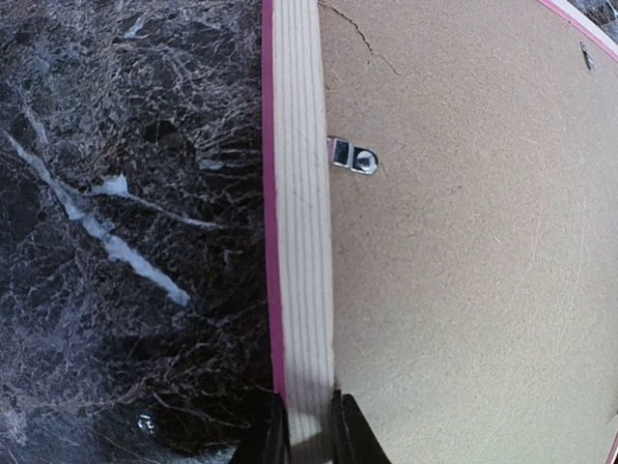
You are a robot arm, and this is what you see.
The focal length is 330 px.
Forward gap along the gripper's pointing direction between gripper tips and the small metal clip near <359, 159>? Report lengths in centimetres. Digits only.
3.9
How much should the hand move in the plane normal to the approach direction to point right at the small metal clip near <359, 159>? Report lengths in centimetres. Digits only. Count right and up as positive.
1.6, 6.7
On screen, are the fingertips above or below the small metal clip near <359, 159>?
below
